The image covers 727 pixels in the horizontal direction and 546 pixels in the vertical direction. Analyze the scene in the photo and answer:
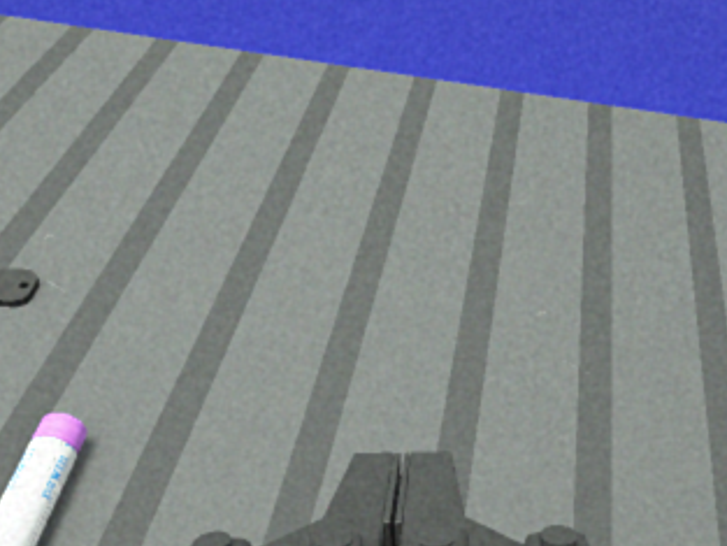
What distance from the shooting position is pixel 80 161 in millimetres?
401

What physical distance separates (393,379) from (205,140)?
0.179m

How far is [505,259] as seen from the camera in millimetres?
354

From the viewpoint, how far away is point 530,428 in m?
0.285

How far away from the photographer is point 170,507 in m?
0.264

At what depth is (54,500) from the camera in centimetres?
25.9

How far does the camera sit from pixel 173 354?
313 mm

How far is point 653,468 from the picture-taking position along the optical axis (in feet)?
0.893

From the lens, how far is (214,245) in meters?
0.359

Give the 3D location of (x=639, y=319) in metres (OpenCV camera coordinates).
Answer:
(0.118, 0.020, 0.326)

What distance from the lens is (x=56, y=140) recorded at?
0.413 m

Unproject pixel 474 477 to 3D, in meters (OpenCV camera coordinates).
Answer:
(0.039, 0.072, 0.270)

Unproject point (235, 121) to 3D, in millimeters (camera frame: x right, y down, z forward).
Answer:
(-64, -77, 428)
